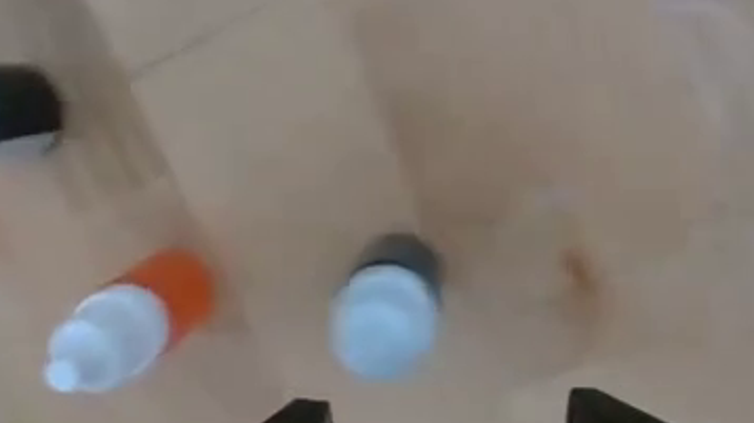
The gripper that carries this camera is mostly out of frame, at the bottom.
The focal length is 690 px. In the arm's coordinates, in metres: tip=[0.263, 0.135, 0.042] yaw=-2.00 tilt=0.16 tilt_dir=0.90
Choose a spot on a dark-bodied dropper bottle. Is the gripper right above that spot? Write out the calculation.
Dark-bodied dropper bottle: pixel (384, 312)
Where the gripper would land: (464, 318)
Offset right in the picture ≈ -0.012 m
Offset up in the picture ≈ 0.014 m
Picture right, in the arm's axes = (cos(yaw), sin(yaw)) = (cos(-2.00), sin(-2.00)) = (-0.416, -0.909)
Picture up, in the arm's axes = (-sin(yaw), cos(yaw)) = (0.909, -0.416)
Move = offset right × picture right + offset up × picture up = -0.012 × (-0.416, -0.909) + 0.014 × (0.909, -0.416) = (0.018, 0.005) m
New position = tip + move = (0.263, 0.135) + (0.018, 0.005) = (0.281, 0.140) m
Length of the move = √(0.018² + 0.005²) = 0.019 m
Lined up (within 0.02 m)? 0.019 < 0.02, so yes
